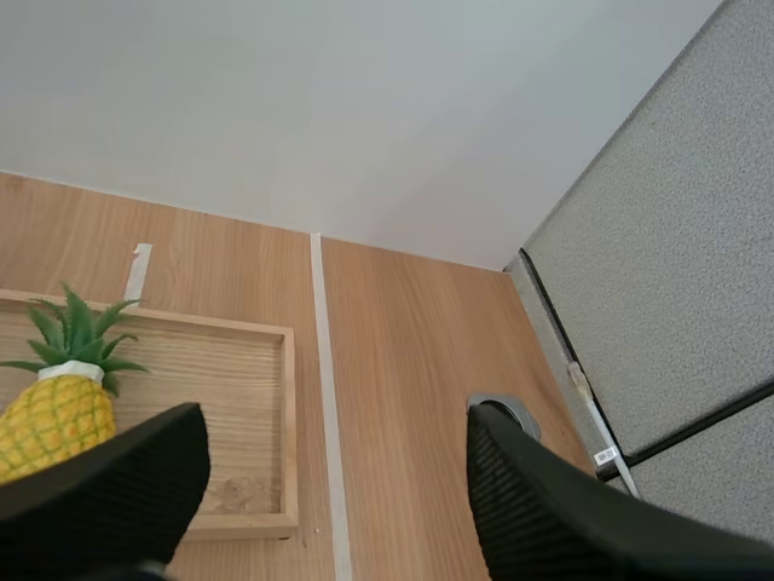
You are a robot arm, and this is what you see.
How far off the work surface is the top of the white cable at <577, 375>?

Its top is 3.1 centimetres up.

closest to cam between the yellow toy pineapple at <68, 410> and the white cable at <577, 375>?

The nearer one is the yellow toy pineapple.

